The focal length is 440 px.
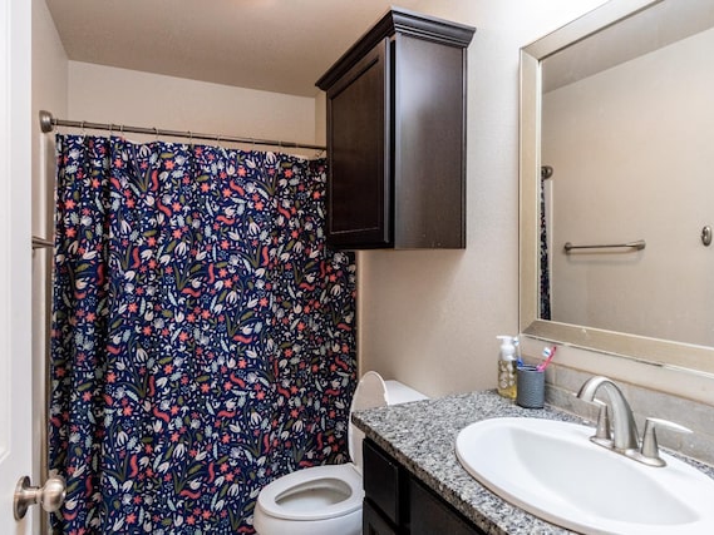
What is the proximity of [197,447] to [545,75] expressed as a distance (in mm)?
2008

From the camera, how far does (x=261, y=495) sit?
1.71m

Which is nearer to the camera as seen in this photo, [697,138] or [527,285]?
[697,138]

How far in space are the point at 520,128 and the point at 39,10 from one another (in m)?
1.94

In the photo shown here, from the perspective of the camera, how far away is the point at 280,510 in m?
1.62

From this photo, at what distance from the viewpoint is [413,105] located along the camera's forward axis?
143cm

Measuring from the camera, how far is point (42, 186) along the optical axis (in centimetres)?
185

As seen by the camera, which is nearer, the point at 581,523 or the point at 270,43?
the point at 581,523

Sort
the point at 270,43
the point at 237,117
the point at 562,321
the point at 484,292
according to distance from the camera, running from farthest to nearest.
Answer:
1. the point at 237,117
2. the point at 270,43
3. the point at 484,292
4. the point at 562,321

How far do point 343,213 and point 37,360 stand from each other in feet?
4.66

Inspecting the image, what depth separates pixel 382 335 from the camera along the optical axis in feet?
7.02

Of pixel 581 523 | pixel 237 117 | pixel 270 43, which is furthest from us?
pixel 237 117

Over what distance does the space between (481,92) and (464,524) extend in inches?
50.4

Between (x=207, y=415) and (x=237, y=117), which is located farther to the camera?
(x=237, y=117)

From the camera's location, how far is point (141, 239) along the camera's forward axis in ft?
6.24

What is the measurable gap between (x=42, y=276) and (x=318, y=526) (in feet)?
5.01

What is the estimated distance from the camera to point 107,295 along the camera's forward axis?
188 cm

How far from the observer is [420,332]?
1.84 metres

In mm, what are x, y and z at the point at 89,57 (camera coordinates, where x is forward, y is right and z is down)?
(2345, -1430, -1128)

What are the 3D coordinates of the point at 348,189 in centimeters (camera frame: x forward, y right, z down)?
(174, -3, -31)

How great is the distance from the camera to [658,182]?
100 cm

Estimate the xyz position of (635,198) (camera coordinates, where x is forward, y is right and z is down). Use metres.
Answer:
(1.05, 0.66, -0.16)

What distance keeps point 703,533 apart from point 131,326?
1920 mm
